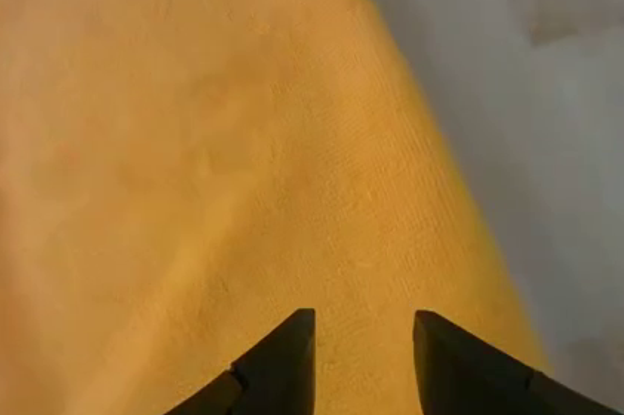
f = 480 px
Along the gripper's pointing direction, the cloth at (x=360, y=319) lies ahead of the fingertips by 31 millimeters.
